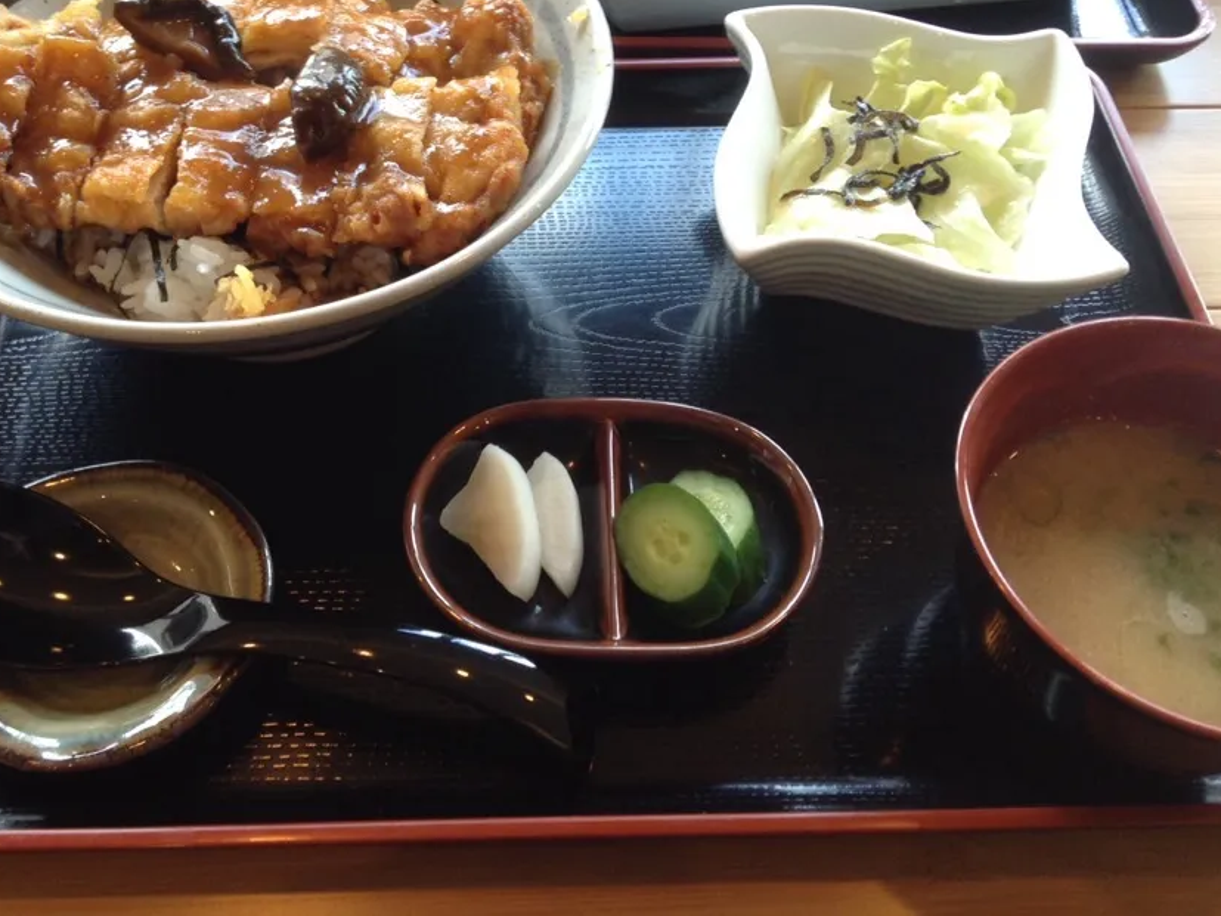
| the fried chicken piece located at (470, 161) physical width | 1 inch. |
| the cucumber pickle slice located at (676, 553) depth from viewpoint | 15 inches. |
